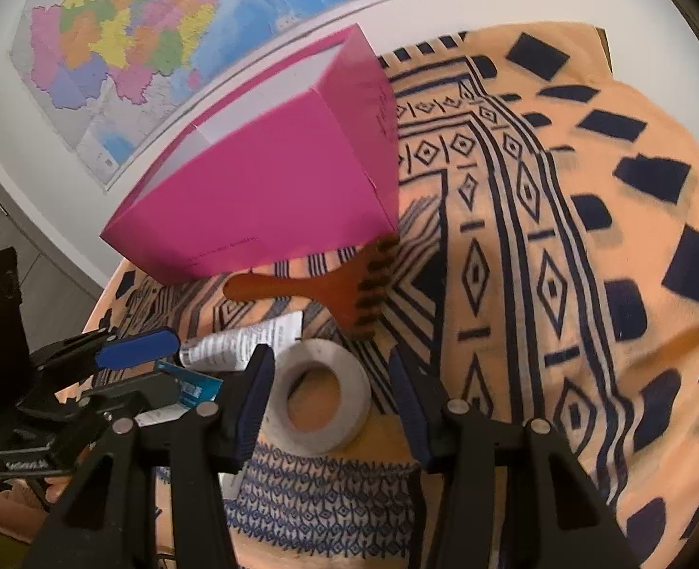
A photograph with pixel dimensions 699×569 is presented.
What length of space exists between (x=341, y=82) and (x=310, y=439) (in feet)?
0.602

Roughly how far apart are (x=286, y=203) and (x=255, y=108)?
0.268m

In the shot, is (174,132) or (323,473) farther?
(174,132)

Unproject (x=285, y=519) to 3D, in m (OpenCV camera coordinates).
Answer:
(-0.028, 0.112, 0.104)

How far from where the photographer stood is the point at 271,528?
4.09 inches

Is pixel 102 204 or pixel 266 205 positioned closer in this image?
pixel 266 205

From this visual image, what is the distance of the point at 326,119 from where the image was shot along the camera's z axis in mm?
121

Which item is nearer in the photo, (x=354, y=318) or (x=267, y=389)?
(x=267, y=389)

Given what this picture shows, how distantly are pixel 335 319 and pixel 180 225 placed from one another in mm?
147

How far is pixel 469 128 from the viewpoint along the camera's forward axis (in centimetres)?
22.2

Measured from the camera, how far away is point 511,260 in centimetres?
13.5

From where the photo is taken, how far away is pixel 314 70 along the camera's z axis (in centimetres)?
28.5

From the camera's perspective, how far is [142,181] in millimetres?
284

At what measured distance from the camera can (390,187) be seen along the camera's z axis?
0.188 m

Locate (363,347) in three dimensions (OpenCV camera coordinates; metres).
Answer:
(0.007, 0.032, 0.148)

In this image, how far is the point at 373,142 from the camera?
0.561 feet

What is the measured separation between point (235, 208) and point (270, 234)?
0.032 meters

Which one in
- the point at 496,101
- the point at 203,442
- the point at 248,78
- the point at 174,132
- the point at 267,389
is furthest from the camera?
the point at 174,132

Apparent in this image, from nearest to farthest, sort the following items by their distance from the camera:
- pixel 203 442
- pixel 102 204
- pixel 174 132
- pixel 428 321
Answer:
1. pixel 203 442
2. pixel 428 321
3. pixel 174 132
4. pixel 102 204

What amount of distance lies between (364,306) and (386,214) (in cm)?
5.8

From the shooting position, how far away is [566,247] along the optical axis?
12.2 centimetres

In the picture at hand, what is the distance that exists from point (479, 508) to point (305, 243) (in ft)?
0.609

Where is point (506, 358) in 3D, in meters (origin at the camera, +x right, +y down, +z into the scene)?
(0.068, 0.032, 0.111)
